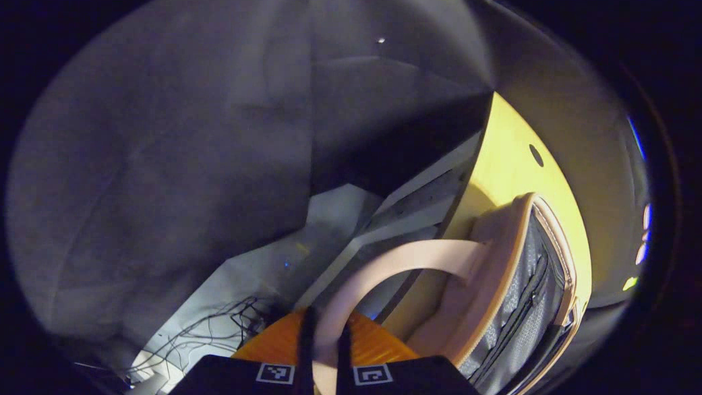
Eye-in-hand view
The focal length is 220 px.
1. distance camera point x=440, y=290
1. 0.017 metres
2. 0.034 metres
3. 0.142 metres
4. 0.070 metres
3. 0.142 metres
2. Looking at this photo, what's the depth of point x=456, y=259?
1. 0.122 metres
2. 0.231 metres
1. 0.122 metres
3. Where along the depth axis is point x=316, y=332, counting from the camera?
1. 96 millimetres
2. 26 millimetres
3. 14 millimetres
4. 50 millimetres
1. 96 millimetres
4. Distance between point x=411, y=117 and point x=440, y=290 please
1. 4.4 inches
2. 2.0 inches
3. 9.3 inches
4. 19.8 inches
4. 19.8 inches
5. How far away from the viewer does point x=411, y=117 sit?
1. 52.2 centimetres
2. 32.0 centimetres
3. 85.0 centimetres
1. 52.2 centimetres
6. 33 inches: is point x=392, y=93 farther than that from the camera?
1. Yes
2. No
2. No
